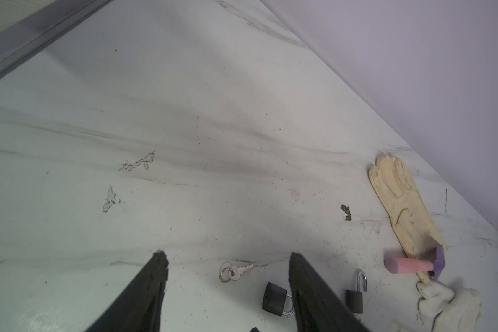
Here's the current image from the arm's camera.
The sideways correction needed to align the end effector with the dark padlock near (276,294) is 2.6in right.
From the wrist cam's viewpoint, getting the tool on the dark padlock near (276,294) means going down.
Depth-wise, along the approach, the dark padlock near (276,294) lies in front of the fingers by 4.1in.
